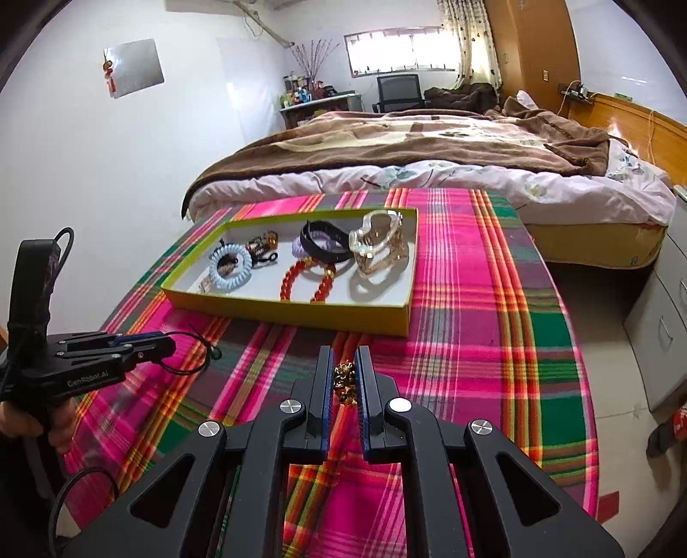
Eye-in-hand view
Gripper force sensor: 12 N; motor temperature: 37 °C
> I'm trying to tell which is farther from the camera, the surface at (407,93) or the point at (214,352).
surface at (407,93)
> Is distance camera to the small gold ornament at (344,381) smaller than 91 mm?
nope
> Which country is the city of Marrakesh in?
Marrakesh is in Morocco.
> Tell me how much more distant the brown blanket at (429,142) is than the yellow-green box at (292,310). [millimetres] No need to be exact. Digits only.
612
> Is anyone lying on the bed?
No, nobody is lying on the bed.
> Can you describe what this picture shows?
A gripper reaches over a table with a bright plaid cloth and a shallow box of hair ties and bracelets, with a bed and other bedroom furniture behind it.
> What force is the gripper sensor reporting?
12 N
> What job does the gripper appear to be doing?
It seems to be picking up or moving a small gold-coloured accessory near the box.
> Which is further into the scene, the surface at (244,186) or the surface at (212,132)?
surface at (212,132)
